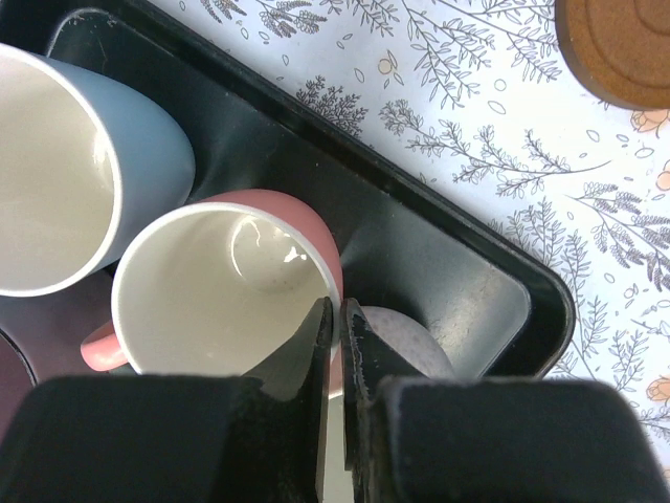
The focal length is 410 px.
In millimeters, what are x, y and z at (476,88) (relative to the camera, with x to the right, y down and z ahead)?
(74, -89, 217)

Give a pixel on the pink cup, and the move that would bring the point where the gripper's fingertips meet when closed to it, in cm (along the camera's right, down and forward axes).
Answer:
(225, 288), offset (-5.2, -0.3, 4.3)

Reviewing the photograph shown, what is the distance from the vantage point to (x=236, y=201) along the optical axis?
132mm

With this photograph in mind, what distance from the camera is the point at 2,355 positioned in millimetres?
237

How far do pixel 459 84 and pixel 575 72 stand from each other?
6.0 cm

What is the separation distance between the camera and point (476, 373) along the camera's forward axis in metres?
0.26

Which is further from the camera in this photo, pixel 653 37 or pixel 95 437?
pixel 653 37

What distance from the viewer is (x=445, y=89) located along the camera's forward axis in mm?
217

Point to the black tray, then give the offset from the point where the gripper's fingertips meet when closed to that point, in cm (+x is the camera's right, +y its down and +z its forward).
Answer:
[419,262], offset (4.8, -1.5, 9.2)

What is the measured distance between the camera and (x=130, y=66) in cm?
21.7

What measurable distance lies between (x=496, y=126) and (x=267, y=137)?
125mm

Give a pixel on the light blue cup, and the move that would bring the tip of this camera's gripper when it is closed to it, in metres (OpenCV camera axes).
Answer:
(63, 168), offset (-0.136, -0.062, 0.051)

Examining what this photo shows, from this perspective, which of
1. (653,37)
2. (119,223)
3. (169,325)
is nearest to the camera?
(119,223)

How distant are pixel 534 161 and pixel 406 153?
0.07m

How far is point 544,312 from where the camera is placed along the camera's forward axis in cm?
23.7

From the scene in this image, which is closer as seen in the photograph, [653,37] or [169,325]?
[169,325]

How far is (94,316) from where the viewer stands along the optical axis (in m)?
0.24

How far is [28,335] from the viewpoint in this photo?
0.805 ft

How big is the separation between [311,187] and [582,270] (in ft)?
0.55

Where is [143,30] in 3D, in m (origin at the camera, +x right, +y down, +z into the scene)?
(-0.101, -0.117, 0.210)
